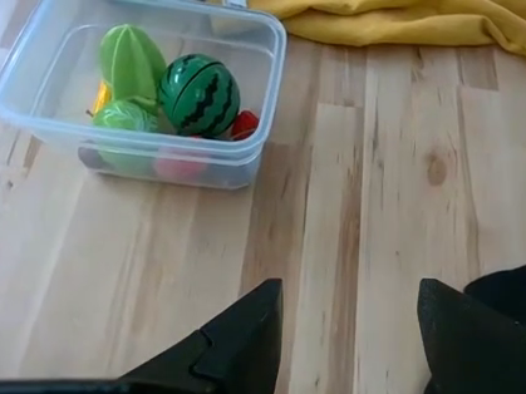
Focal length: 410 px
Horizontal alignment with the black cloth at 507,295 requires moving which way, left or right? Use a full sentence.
To center on the black cloth at 507,295, the arm must translate right.
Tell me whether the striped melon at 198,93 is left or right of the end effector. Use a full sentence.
Relative to the end effector, the striped melon at 198,93 falls on the left.
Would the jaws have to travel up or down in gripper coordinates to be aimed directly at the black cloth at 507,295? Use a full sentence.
For pointing at the black cloth at 507,295, the required vertical shift in the gripper's own frame is down.
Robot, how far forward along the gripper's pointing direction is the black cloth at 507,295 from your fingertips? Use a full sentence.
The black cloth at 507,295 lies ahead of the gripper tips, along the gripper axis, by 17.8 cm.
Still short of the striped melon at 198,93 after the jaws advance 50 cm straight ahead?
no
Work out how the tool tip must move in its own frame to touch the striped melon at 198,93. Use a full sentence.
The TCP reaches the striped melon at 198,93 after a tool-frame translation of 10.0 cm left, 4.8 cm up and 21.3 cm forward.
